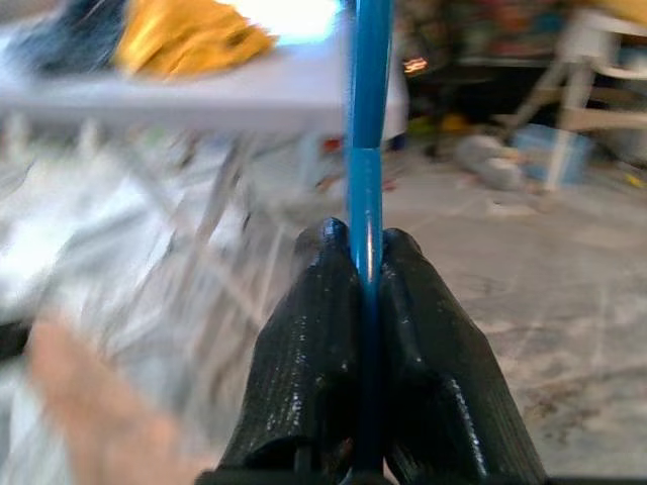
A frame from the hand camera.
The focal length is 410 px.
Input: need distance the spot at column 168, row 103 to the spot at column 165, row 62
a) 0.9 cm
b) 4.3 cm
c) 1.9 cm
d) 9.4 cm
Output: d)
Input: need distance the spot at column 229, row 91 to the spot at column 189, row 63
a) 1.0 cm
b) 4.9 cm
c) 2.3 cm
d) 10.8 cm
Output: d)
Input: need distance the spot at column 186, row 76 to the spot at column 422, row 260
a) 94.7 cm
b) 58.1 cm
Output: b)
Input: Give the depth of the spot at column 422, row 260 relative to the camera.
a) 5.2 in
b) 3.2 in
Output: b)
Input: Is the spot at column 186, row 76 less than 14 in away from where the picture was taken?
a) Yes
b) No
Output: b)
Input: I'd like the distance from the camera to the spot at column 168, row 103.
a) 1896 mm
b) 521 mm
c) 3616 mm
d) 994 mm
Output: b)
